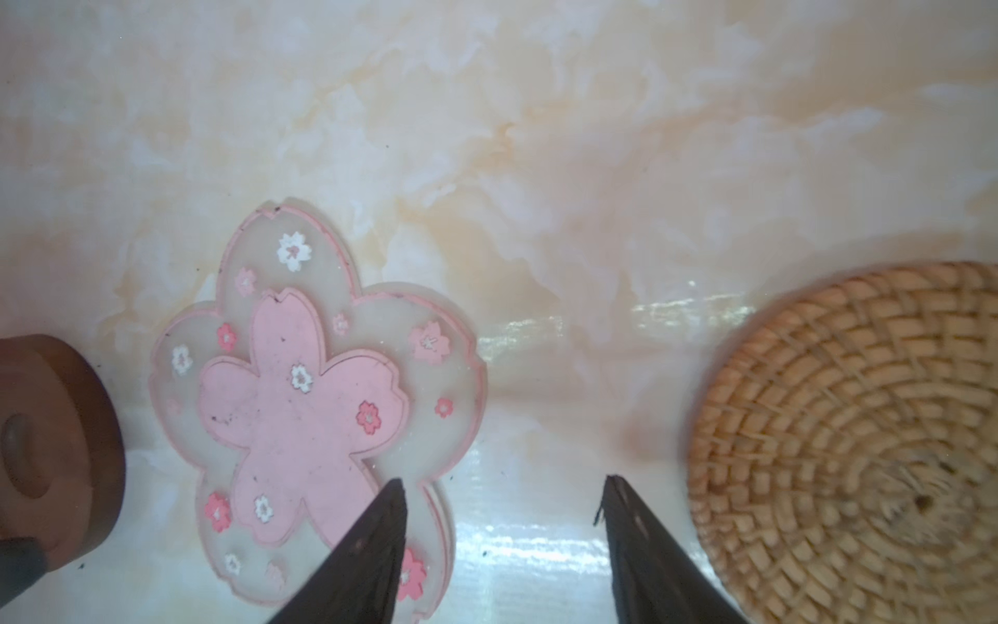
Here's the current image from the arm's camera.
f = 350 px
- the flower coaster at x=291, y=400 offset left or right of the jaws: 8 cm left
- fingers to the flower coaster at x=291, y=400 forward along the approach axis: 4 cm
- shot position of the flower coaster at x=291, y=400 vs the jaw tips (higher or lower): higher
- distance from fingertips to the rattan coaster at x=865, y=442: 9 cm
